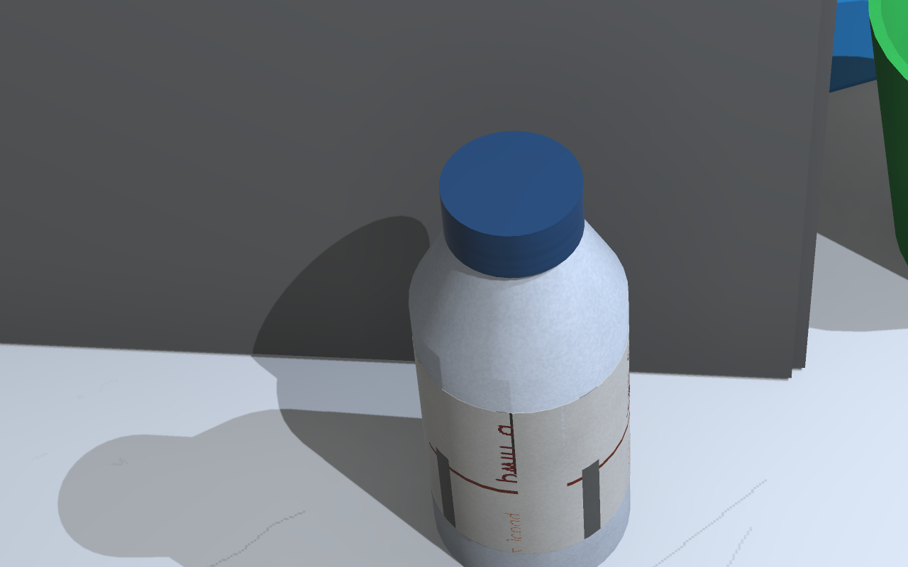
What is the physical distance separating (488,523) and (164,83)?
0.414 ft

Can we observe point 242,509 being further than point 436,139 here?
Yes

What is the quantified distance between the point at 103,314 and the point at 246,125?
0.086 meters

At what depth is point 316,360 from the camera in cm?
59.1

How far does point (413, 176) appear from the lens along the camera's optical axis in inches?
20.97

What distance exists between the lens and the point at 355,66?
1.664 ft

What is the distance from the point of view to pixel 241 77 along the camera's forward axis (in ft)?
1.685

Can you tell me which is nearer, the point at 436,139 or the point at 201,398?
the point at 436,139

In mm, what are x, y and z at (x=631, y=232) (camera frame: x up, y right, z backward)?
(12, 42, -540)

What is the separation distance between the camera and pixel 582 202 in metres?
0.468

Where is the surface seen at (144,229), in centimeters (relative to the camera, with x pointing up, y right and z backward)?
(1.3, -7.7, -55.8)

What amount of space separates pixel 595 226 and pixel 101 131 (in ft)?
0.392

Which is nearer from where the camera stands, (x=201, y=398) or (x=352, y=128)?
(x=352, y=128)

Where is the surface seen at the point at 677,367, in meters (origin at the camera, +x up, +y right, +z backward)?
(-0.021, 0.057, -0.577)

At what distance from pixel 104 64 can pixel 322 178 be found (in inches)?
2.31

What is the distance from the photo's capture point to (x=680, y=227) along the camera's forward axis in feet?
1.760

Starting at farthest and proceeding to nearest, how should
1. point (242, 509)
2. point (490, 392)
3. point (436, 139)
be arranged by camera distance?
point (242, 509), point (436, 139), point (490, 392)

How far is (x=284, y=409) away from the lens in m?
0.581

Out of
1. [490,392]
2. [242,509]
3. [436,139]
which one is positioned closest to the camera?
[490,392]

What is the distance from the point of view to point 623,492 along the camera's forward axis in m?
0.535

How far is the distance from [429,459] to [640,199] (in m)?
0.079

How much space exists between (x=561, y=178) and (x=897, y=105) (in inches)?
4.59

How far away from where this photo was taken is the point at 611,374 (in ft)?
1.620
